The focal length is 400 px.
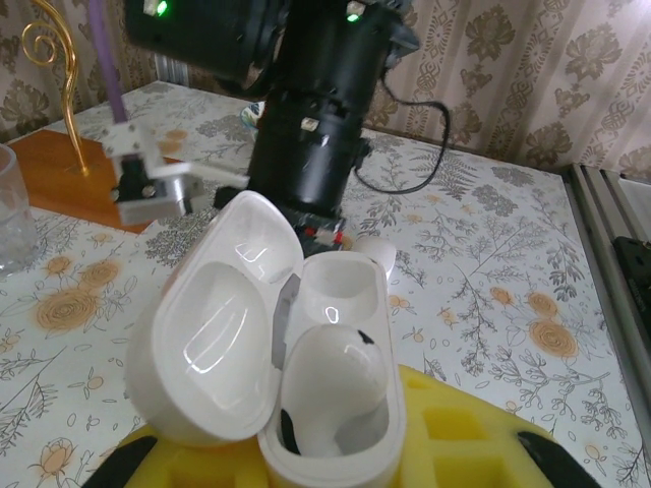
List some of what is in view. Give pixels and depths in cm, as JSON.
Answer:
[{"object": "charging case", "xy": [336, 426], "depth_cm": 5.7}, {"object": "lid", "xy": [219, 325], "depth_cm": 6.1}]

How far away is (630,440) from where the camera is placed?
27.4 cm

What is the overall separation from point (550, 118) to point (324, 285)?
0.655 meters

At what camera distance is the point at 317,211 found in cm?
21.0

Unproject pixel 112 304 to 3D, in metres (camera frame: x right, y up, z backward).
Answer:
(-0.174, -0.048, -0.317)

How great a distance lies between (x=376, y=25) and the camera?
196mm

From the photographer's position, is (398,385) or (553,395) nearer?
(398,385)

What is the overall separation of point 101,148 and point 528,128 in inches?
24.15

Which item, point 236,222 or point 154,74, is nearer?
point 236,222

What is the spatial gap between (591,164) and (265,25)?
0.628 meters

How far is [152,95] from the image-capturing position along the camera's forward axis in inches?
26.20

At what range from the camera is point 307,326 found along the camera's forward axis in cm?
7.6

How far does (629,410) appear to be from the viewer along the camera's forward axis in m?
0.292

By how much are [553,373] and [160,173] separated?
0.319 m

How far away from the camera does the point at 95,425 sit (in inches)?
9.56

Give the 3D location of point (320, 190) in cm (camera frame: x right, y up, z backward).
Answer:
(-0.4, 2.8, -20.8)

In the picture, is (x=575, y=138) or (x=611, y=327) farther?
(x=575, y=138)

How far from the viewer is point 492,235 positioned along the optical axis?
0.450 metres
